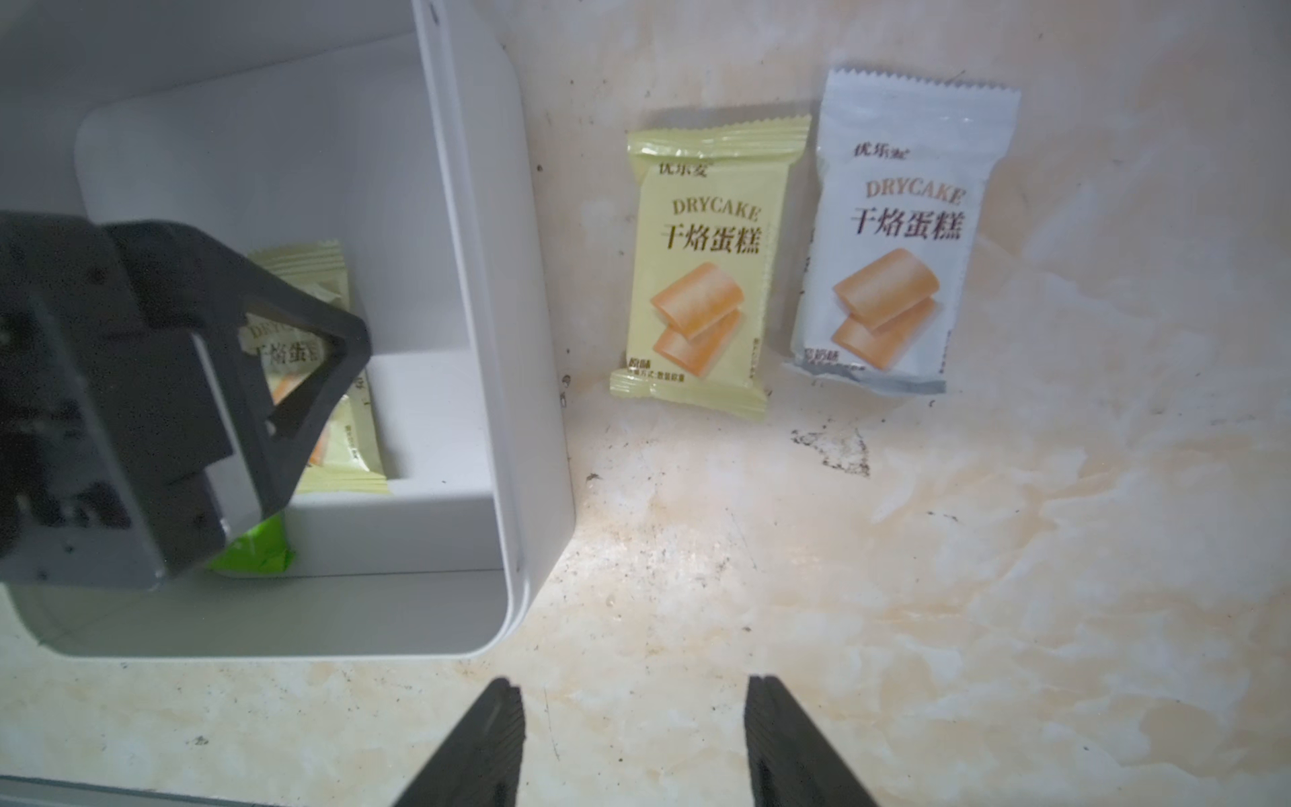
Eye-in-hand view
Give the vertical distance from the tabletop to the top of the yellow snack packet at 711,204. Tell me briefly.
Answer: Its top is 0.016 meters up.
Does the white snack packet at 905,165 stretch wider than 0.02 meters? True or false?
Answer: True
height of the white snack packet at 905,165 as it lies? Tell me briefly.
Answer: It's 0.017 meters tall.
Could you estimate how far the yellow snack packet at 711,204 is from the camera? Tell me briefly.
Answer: Approximately 0.140 meters.
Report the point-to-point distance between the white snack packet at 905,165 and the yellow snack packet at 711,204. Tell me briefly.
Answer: It comes to 0.056 meters.
